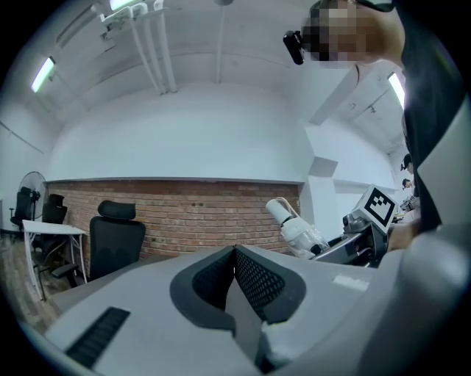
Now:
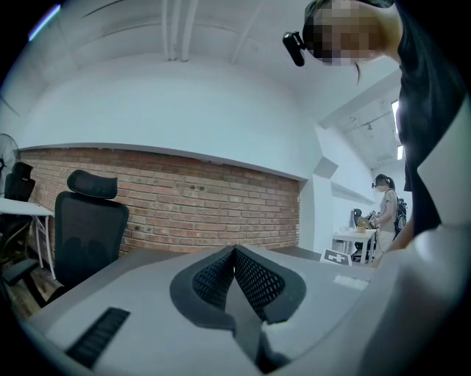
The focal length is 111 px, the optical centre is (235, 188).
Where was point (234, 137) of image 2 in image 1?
[222, 157]
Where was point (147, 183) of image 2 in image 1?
[158, 205]
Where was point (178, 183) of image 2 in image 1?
[182, 202]
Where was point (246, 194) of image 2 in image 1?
[241, 204]
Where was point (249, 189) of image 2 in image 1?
[243, 200]
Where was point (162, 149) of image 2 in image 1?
[165, 177]
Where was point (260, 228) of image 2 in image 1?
[258, 235]
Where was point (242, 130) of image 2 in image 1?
[229, 148]
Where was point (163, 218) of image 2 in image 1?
[173, 231]
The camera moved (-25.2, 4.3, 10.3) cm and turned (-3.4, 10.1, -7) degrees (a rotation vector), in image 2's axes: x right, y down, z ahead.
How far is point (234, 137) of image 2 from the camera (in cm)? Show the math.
Same point in image 1: (222, 157)
Lens distortion: small
With the camera's turn undone = (222, 157) rotated by (3.4, -10.1, 7) degrees = (206, 146)
Shift in x = 206 - 234 = -28 px
Pixels from centre = 206 - 235 = -29 px
Depth = (focal length * move right - pixels from centre * move ahead) / shift = (111 * (-25.2) - (-29) * 10.3) / (-28) = (-2797.2 - (-298.7)) / (-28) = -2498.5 / (-28) = 89.2 cm
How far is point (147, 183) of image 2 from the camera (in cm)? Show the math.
Same point in image 1: (158, 205)
Lens distortion: too large to triangulate
Depth by eye ≈ 73.0 cm
